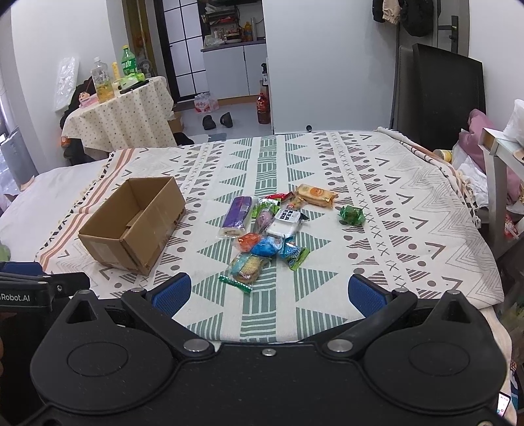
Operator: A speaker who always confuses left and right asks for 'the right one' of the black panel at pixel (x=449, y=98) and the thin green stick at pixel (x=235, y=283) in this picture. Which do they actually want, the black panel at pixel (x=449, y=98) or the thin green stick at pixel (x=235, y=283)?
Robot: The thin green stick.
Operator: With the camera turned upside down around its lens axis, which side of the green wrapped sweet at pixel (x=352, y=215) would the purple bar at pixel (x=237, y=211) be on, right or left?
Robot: Right.
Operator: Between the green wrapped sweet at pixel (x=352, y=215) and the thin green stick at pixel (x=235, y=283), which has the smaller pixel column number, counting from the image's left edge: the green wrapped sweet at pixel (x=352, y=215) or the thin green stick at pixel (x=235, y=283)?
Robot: The thin green stick.
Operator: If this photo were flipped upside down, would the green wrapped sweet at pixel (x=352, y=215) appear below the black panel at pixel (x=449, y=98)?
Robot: No.
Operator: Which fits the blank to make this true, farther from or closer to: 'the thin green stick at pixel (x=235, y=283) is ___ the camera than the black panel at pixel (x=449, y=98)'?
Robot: Closer to.
